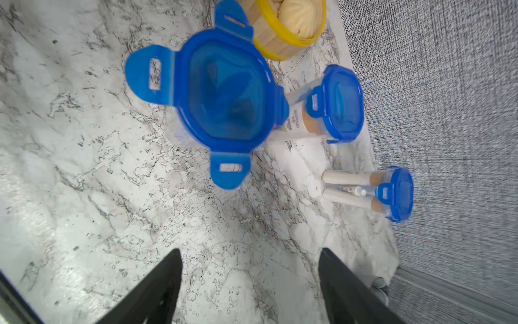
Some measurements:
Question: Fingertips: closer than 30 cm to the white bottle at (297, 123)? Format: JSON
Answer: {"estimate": true}

